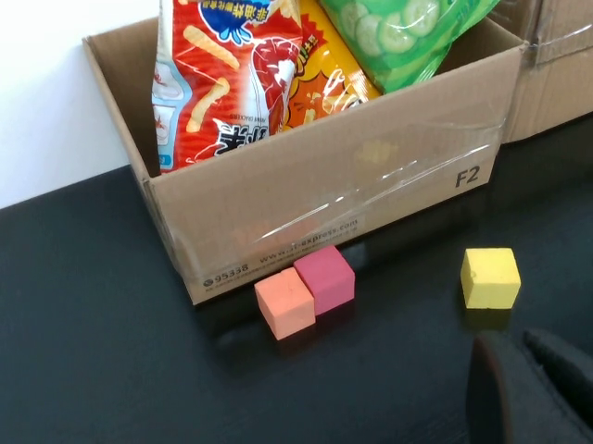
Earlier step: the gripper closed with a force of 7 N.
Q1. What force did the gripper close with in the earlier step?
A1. 7 N

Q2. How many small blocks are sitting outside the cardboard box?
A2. There are three small blocks outside the box.

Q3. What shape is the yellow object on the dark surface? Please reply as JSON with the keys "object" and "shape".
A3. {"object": "yellow block", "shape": "cube"}

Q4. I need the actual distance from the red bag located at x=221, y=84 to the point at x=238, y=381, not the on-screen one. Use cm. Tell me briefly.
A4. 22.3 cm

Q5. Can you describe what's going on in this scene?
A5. An open cardboard box holding colourful snack bags sits on a dark surface. A few small coloured blocks lie in front of it, and part of a dark gripper shows at the lower right.

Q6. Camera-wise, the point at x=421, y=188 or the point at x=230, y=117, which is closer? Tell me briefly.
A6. The point at x=230, y=117, I think.

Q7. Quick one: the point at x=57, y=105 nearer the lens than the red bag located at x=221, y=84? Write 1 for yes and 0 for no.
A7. 0

